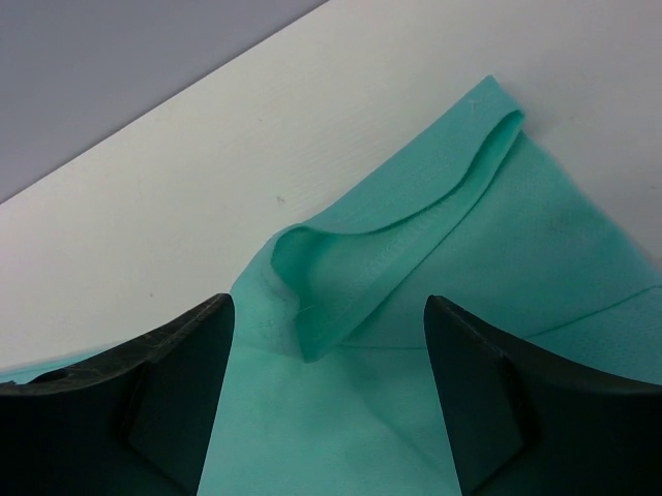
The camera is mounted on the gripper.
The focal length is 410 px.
Input: In this picture, how far from the camera is the spot at (x=132, y=351) (meters)?
Output: 0.091
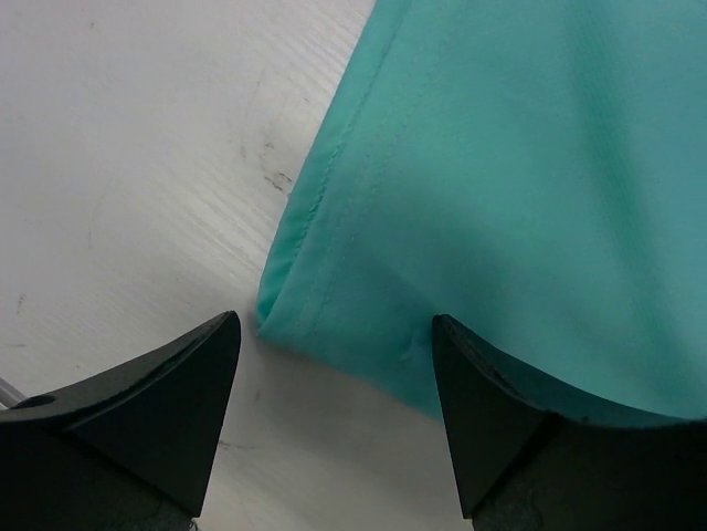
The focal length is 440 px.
Input: In this picture, how far from the camera is the spot at (x=266, y=330) (meters)?
Output: 0.159
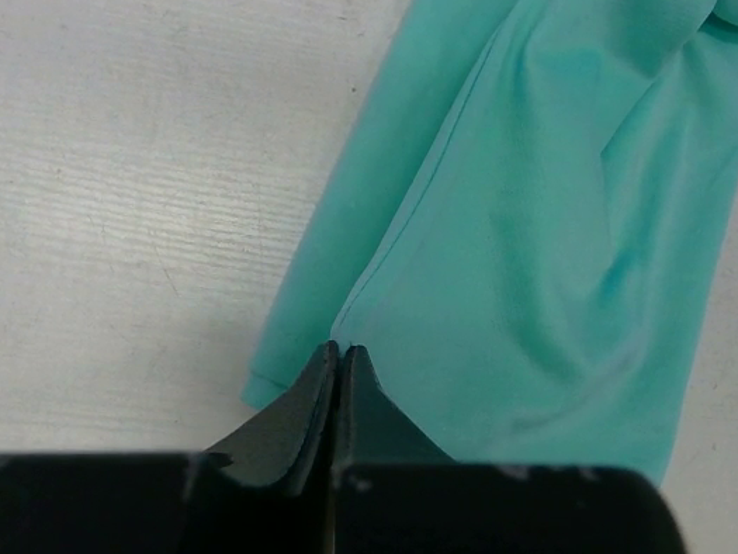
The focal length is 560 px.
Input: In this picture, how far from the camera is the spot at (x=674, y=177) (meters)?
Output: 0.222
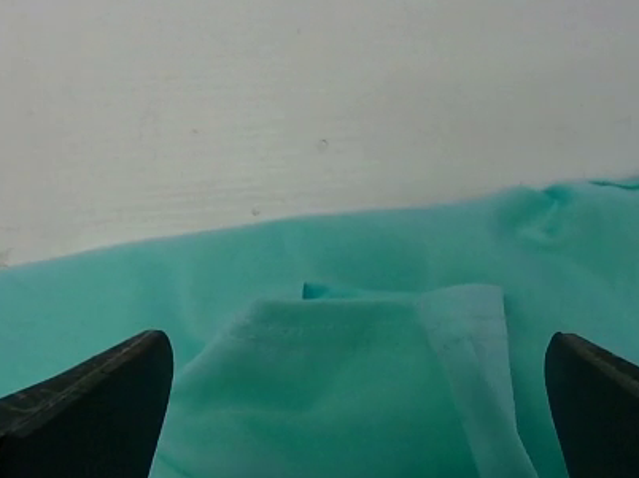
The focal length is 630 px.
Input: In this picture, how far from the camera is the spot at (x=434, y=18) (meters)?
Output: 0.267
